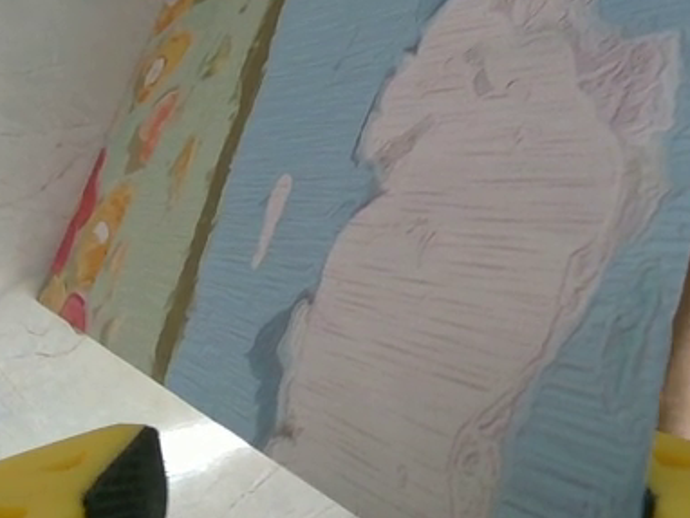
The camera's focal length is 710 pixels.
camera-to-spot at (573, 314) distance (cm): 8.1
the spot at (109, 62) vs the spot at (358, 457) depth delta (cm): 19.6
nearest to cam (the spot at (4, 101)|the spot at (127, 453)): spot at (127, 453)
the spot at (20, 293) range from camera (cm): 28.6
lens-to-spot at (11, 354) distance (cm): 28.6
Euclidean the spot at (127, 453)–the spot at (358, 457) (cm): 3.2
